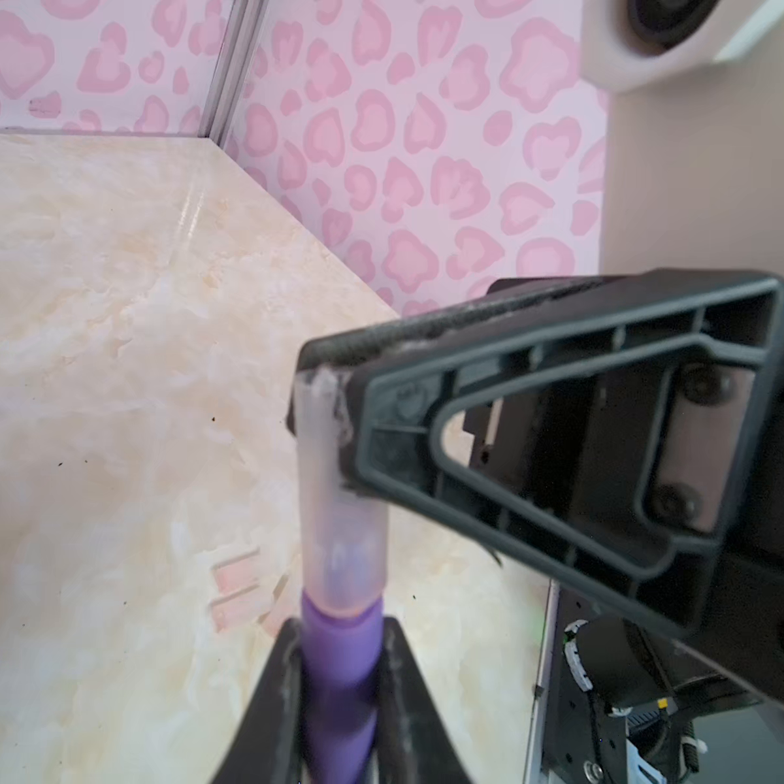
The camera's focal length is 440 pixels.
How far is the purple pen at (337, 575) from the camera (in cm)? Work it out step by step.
Real size ≈ 1.4 cm
Edges: (303, 576), (386, 574)
Apparent size = √((386 - 303)² + (576 - 574)²) = 83 px
Depth = focal length · real size / apparent size = 440 · 1.4 / 83 = 7.4 cm
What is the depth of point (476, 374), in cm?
6.9
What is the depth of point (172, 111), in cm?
64.6
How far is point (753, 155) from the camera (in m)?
0.09
